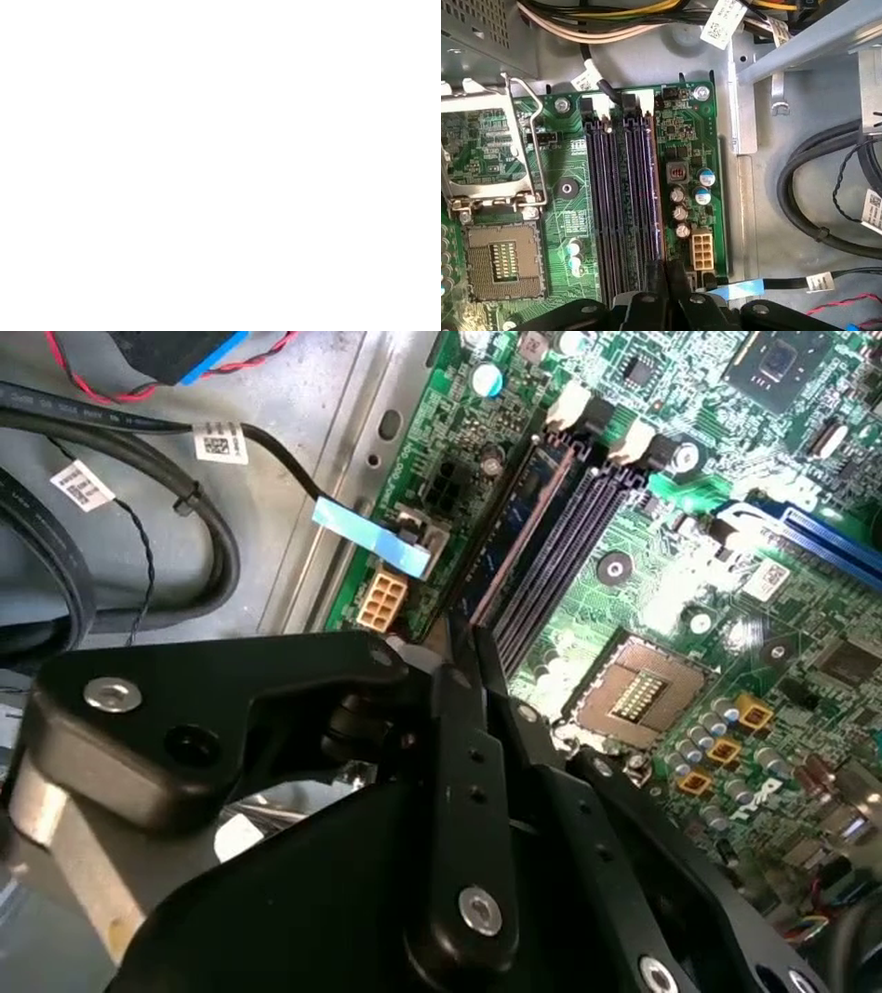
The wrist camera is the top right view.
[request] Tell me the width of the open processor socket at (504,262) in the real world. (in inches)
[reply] It measures about 1.6 inches.
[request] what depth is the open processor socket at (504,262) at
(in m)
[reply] Looks like 0.197 metres.
